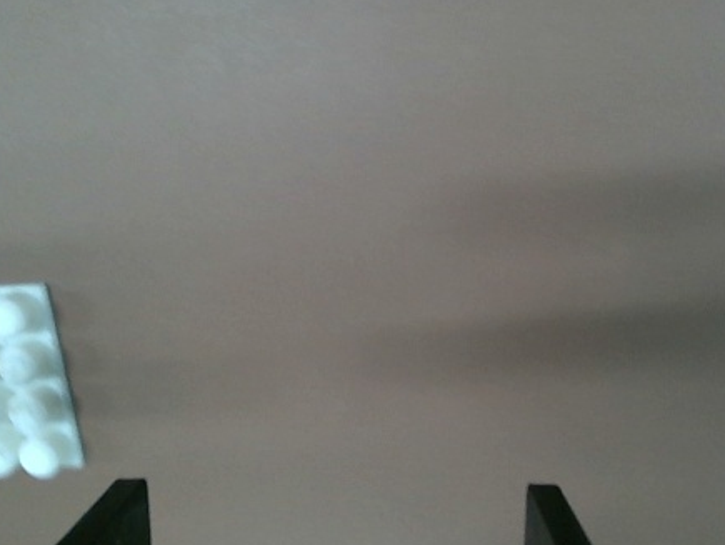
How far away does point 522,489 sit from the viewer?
15.60 inches

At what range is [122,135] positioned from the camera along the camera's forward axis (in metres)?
0.378

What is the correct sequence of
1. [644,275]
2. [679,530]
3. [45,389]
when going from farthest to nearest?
[45,389], [679,530], [644,275]

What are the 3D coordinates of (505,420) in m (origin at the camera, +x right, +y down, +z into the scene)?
(0.086, 0.089, 0.386)

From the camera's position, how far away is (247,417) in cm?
41.4

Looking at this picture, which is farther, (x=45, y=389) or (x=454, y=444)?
(x=45, y=389)

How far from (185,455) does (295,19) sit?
0.923 feet

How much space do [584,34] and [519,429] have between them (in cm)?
22.6

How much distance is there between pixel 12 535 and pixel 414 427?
0.306 meters

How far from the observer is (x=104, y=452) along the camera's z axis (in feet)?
1.438

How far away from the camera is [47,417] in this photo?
42.6cm

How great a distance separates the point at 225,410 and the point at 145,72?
0.210 metres

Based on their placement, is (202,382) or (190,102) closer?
(190,102)

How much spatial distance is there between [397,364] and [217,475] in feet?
0.480

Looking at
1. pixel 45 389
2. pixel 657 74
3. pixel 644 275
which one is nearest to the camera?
pixel 657 74

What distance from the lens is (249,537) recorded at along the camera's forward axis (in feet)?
1.436

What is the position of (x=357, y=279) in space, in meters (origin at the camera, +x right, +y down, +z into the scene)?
(-0.003, 0.004, 0.377)

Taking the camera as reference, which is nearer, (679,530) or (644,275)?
(644,275)

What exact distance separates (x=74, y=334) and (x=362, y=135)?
226 mm

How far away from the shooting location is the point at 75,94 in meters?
0.376

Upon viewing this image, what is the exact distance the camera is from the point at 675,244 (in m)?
0.343

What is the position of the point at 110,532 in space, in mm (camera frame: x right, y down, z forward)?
(-51, 52, 132)

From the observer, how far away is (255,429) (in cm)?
41.5
